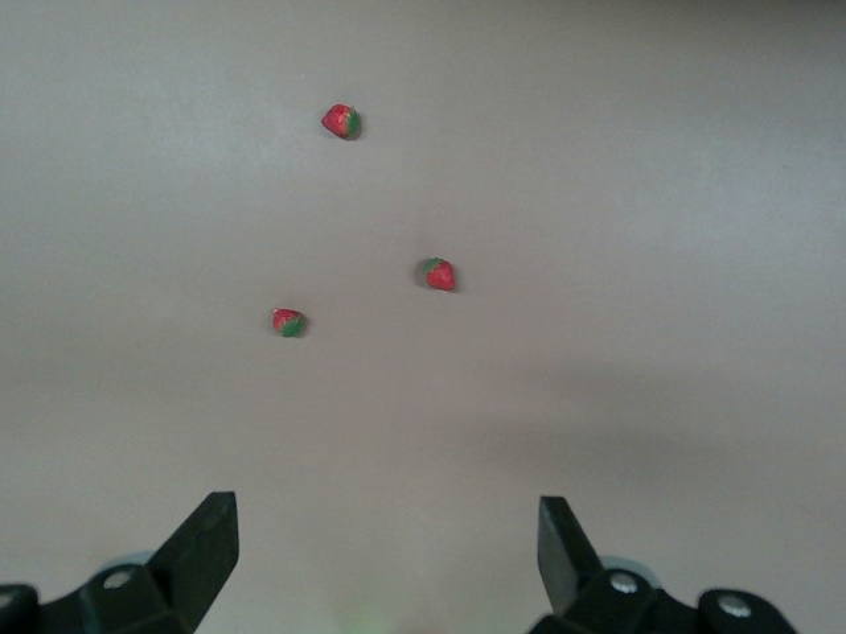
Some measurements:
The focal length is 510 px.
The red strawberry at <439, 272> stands 0.9 inches high.
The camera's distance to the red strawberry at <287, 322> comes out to 22.5 inches.
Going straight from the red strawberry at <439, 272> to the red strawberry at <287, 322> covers 7.0 inches.
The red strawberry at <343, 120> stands 0.9 inches high.
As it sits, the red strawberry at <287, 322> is 0.7 inches tall.
